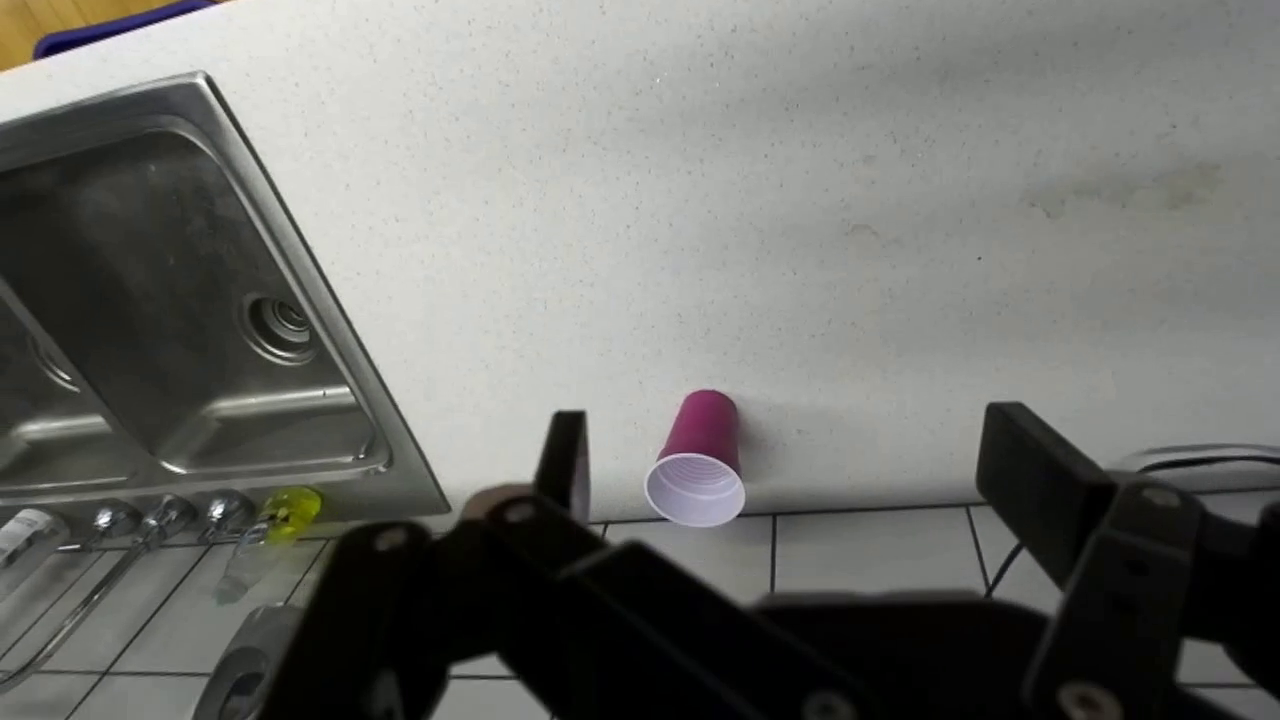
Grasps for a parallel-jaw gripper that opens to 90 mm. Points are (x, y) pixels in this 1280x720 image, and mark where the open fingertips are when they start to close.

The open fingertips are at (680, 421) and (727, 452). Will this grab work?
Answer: No

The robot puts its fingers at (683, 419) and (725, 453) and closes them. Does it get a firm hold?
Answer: No

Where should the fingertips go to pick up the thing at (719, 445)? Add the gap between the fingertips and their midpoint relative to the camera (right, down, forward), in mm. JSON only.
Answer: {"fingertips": [[654, 437], [750, 453]], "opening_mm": 90, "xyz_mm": [52, 87, 676]}

